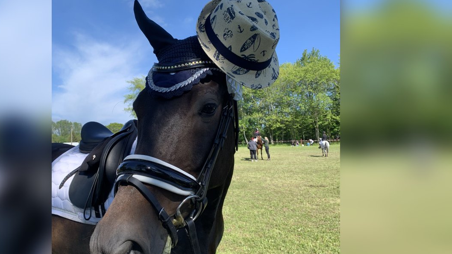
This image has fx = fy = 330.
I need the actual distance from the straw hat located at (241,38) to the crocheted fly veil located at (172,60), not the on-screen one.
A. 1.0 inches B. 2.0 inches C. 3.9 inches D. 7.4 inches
D
